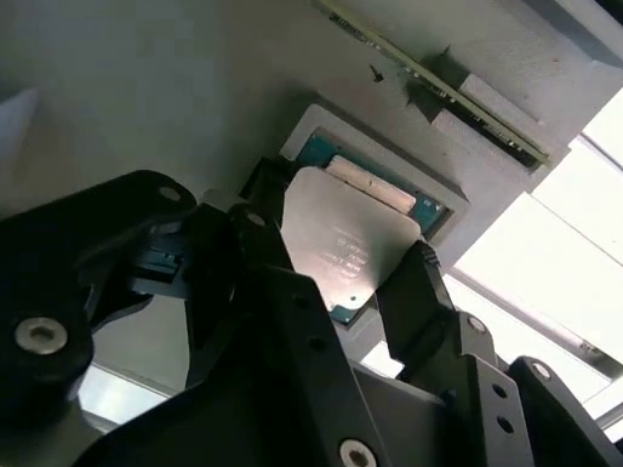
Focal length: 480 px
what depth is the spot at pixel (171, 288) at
0.108 meters
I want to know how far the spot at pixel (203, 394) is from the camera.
0.072 meters
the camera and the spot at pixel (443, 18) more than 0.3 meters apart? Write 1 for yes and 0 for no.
0
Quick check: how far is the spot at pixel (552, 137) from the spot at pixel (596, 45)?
0.023 meters
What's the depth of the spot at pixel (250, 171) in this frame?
0.150 meters
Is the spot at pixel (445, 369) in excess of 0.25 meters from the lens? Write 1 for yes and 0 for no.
0
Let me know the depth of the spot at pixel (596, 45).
0.116 meters
